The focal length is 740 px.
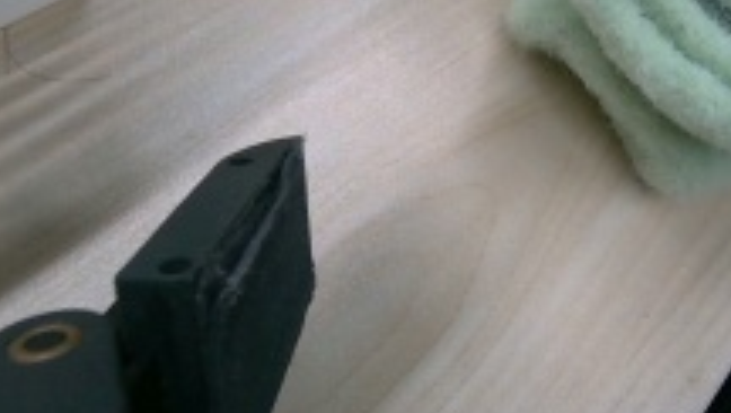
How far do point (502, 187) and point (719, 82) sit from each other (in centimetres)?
4.9

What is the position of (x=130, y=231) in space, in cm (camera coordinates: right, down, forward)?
(-4.0, 0.4, 13.6)

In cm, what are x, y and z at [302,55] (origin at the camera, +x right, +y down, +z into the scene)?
(-1.3, -3.2, 15.6)

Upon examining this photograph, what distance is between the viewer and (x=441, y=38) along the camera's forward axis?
16.5cm

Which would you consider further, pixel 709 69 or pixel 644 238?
pixel 644 238

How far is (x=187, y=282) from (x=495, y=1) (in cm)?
12.6

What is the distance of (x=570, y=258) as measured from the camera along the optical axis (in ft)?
0.498

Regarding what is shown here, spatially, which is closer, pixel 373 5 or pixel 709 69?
pixel 709 69

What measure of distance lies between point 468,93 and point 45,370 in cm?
11.2

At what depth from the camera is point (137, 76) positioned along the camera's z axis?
0.147 metres

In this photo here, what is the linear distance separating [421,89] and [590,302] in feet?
0.189

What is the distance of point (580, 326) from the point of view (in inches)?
5.78

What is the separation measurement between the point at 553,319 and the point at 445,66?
60 mm

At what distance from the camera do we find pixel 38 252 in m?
0.132

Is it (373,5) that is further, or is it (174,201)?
(373,5)

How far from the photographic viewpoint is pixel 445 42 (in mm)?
165

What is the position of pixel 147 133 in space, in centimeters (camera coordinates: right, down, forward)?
(-4.0, -1.4, 14.3)

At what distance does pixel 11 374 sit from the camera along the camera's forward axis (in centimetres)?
6.8

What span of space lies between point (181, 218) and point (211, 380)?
0.72 inches

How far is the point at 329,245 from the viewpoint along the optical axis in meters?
0.143

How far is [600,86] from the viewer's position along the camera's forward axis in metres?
0.154
